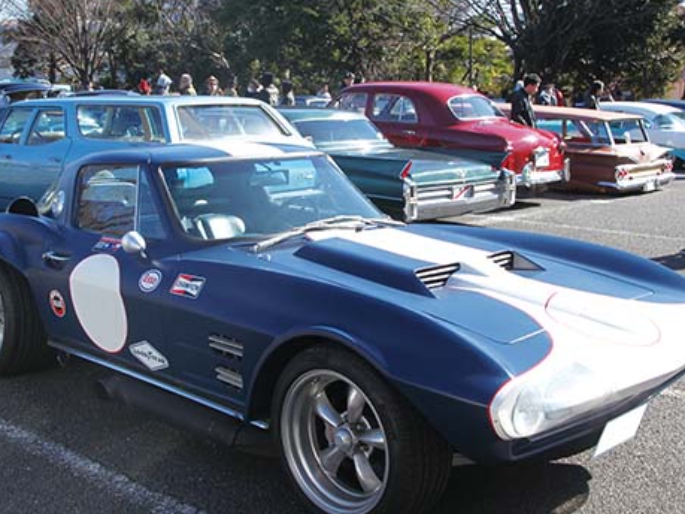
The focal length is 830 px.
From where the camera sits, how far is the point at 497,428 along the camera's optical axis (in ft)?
8.15

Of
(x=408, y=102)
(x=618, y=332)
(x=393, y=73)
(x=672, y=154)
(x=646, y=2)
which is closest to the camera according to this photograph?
(x=618, y=332)

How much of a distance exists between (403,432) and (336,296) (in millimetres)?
547

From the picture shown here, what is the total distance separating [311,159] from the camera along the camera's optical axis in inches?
174

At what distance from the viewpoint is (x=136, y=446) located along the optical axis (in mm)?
3716

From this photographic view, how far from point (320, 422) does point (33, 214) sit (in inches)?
106

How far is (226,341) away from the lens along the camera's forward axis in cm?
322

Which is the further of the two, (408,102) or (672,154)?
(672,154)

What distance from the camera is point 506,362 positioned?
2.60 metres

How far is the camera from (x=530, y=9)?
28.0 metres

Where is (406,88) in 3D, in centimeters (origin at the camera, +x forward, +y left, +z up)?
(1194, -92, 240)

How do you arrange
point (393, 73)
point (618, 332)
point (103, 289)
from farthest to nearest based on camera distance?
point (393, 73), point (103, 289), point (618, 332)

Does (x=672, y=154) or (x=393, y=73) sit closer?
(x=672, y=154)

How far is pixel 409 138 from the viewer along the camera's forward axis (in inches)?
463

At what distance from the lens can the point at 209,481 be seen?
337cm

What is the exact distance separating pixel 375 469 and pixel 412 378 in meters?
0.59

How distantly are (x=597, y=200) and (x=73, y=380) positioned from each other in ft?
31.6

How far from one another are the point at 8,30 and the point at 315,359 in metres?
40.8

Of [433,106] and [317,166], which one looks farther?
[433,106]

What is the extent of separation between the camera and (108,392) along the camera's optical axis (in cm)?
372

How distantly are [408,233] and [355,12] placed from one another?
3088 cm

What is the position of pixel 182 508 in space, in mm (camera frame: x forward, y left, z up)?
(3153, 608, -958)

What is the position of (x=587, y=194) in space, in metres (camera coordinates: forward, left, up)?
(13.17, -3.87, 0.98)
